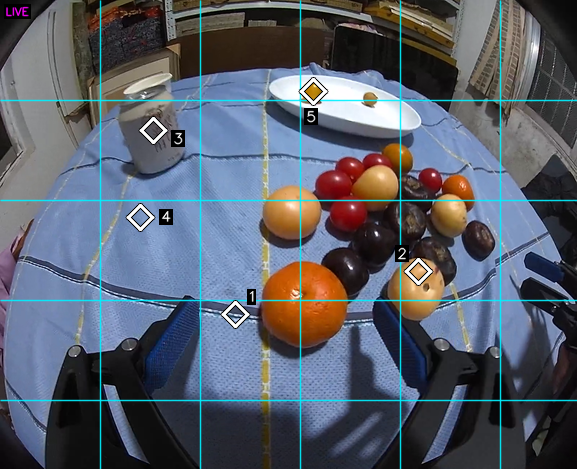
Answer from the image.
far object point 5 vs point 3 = point 5
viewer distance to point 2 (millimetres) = 121
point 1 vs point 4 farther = point 4
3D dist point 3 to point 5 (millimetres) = 254
